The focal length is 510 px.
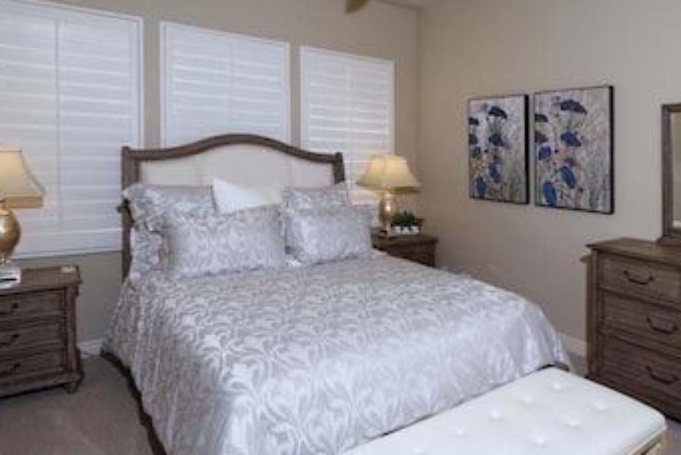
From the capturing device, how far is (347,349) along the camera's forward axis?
77.5 inches

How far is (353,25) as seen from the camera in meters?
4.38

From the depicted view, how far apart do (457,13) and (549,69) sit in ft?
3.87

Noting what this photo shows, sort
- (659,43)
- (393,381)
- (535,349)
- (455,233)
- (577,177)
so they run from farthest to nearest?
(455,233)
(577,177)
(659,43)
(535,349)
(393,381)

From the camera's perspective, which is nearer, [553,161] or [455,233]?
[553,161]

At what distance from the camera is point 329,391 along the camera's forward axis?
187 cm

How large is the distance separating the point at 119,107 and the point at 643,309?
356 cm

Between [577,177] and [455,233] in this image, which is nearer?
[577,177]

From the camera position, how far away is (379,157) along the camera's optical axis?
170 inches

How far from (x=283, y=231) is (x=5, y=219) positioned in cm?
151

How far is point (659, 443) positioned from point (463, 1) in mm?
3650

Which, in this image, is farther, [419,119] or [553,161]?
[419,119]

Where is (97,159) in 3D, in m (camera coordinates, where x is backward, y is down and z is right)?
(-3.65, -0.48, -1.57)

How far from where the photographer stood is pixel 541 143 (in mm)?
3578

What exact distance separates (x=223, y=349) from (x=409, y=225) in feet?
8.59

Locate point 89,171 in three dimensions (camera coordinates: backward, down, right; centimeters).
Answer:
(-365, -40, -161)

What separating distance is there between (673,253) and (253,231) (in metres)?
2.41

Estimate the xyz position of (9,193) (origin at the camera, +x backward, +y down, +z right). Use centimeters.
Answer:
(-295, -21, -168)

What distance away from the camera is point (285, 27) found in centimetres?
410

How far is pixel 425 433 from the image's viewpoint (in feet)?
5.83

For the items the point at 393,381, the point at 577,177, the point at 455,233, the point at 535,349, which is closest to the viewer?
the point at 393,381

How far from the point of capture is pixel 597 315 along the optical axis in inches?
113

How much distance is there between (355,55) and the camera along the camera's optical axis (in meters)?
4.42
